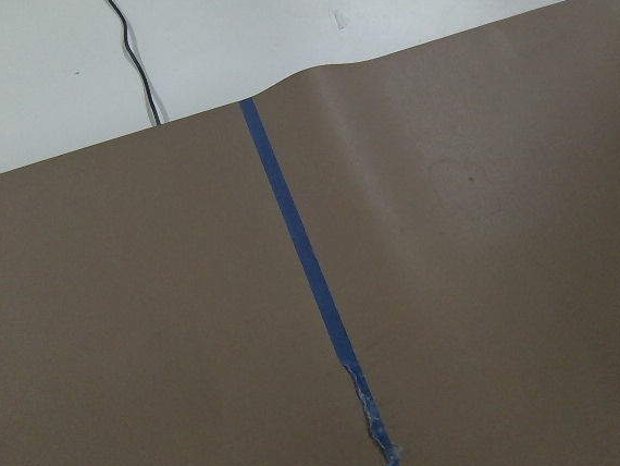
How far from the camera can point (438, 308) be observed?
0.30 metres

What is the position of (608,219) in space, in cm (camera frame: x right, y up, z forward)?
(19.3, 0.9, 32.6)

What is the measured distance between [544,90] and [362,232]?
0.573 ft

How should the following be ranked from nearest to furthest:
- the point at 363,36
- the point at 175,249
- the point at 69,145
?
the point at 175,249 → the point at 69,145 → the point at 363,36

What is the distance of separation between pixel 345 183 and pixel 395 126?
58 mm

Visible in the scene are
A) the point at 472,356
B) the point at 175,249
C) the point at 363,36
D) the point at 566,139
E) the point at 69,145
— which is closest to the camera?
the point at 472,356

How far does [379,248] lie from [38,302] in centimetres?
21.4

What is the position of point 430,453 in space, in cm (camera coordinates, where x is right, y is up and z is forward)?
(6.5, -12.0, 27.4)

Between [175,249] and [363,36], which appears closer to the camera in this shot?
[175,249]

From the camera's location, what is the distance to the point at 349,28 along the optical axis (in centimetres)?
52.7

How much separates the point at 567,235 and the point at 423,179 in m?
0.10

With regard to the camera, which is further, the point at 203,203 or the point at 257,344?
the point at 203,203

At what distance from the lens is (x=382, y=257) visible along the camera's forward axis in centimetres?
31.8

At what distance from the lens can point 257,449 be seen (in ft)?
0.91

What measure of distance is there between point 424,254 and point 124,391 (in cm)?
19.7

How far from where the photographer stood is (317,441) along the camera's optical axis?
0.28 meters

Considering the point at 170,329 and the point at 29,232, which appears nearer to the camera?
the point at 170,329

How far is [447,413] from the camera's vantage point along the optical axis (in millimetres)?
282

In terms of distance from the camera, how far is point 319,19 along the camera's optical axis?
0.53 metres

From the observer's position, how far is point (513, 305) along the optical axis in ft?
1.00

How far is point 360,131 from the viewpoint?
355mm

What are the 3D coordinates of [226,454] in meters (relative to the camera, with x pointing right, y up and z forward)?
(-0.045, -0.121, 0.276)

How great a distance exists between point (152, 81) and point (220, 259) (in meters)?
0.27
